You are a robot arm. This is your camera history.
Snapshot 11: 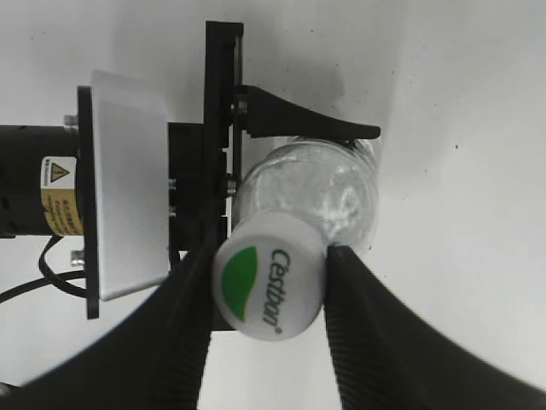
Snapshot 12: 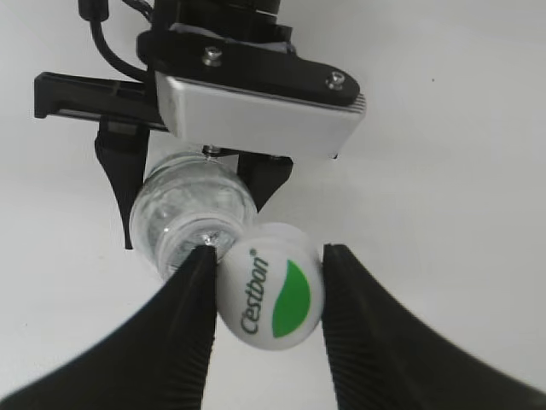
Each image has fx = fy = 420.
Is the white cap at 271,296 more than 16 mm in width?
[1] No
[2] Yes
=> 2
